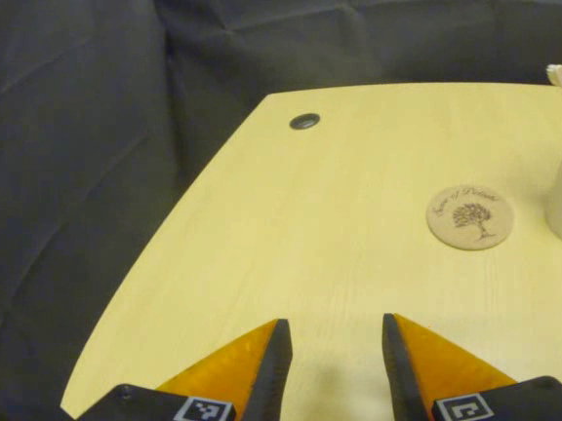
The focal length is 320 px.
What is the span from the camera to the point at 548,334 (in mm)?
162

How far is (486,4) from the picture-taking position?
0.393m

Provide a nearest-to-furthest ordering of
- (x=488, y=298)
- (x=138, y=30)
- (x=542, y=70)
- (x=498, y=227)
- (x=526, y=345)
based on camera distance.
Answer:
1. (x=526, y=345)
2. (x=488, y=298)
3. (x=498, y=227)
4. (x=542, y=70)
5. (x=138, y=30)

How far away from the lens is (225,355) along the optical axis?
118 millimetres

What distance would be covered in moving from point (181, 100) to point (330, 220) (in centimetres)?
69.0

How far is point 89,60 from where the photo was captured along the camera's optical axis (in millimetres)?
484

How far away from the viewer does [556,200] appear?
0.211 m

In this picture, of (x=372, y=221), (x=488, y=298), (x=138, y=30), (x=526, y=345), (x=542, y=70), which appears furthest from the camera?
(x=138, y=30)

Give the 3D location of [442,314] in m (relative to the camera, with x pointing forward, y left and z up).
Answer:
(0.219, -0.127, -0.101)

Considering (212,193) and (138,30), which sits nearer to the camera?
(212,193)

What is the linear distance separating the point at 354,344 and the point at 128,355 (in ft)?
0.788

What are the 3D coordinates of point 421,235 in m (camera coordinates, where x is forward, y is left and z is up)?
(0.286, -0.137, -0.030)

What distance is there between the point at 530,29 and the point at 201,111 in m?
0.885

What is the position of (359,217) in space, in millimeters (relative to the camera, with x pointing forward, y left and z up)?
(329, -84, -10)

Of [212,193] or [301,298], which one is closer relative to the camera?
[301,298]

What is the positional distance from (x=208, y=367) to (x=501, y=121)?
0.504m

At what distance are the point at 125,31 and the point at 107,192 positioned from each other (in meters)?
0.413

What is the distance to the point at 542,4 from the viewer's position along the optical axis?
0.319 m

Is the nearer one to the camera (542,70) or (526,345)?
(526,345)

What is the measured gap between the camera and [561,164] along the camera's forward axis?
0.199 meters

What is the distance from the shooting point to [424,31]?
1.674ft

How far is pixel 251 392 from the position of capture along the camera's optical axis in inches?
3.63

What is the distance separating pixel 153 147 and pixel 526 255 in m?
0.760
